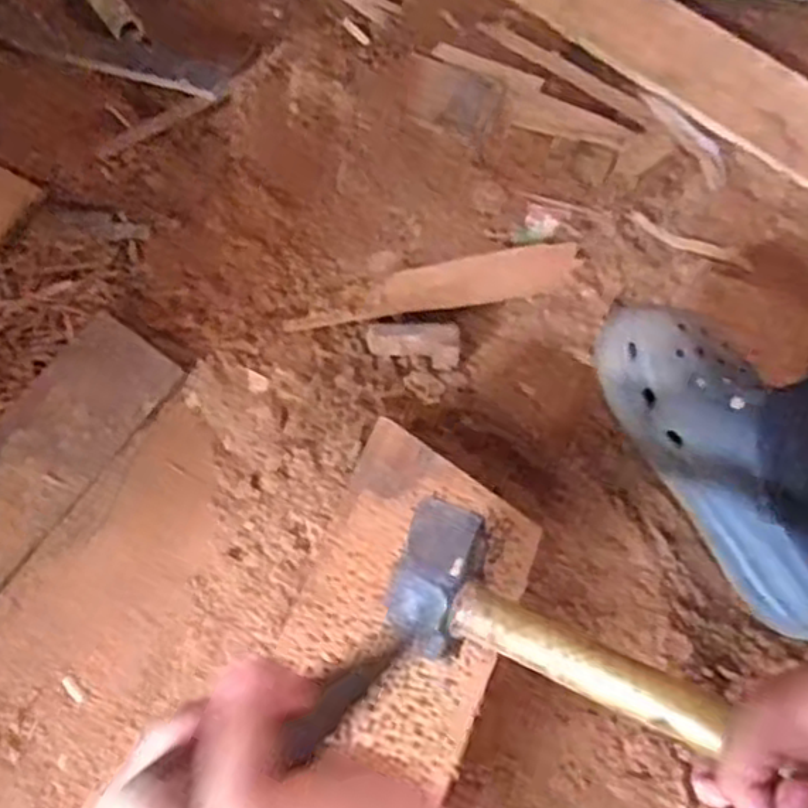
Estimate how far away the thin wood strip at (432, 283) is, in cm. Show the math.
Edge pixels: (284, 323), (577, 270)
Physical size ≈ 24.0 cm
Size in the image = √((577 - 284)² + (323 - 270)²) = 298 px
Focal length ≈ 930 px
Depth = focal length × physical size / size in the image = 930 × 24.0 / 298 = 74.9 cm
